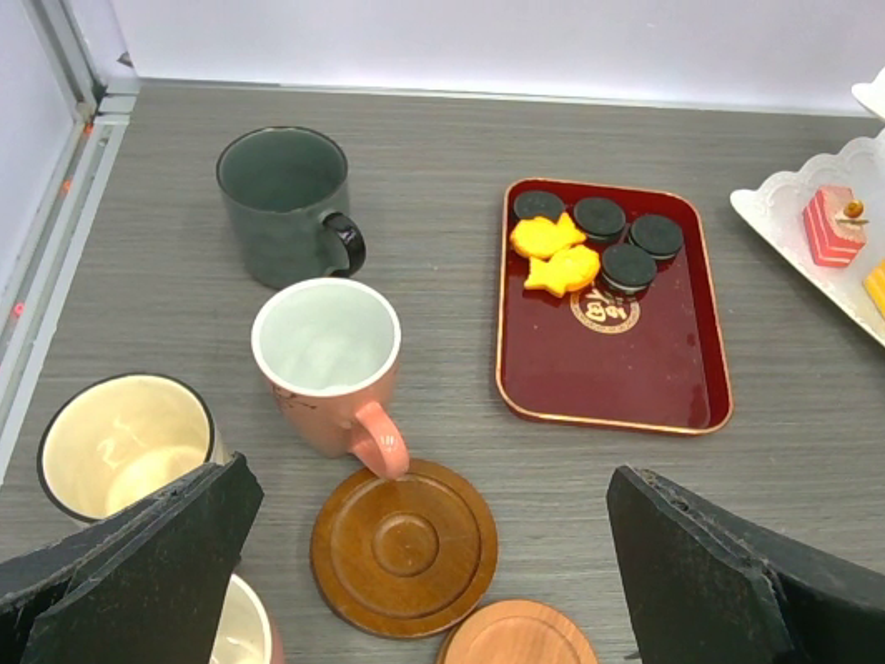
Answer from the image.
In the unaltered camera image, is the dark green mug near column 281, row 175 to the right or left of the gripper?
left
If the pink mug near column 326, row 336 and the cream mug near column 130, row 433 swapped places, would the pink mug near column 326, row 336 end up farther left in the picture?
yes
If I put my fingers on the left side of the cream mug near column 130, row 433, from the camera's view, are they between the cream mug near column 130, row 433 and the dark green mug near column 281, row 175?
no
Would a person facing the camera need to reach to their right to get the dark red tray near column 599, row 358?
no
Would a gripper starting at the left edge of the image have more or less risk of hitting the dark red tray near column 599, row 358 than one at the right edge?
less
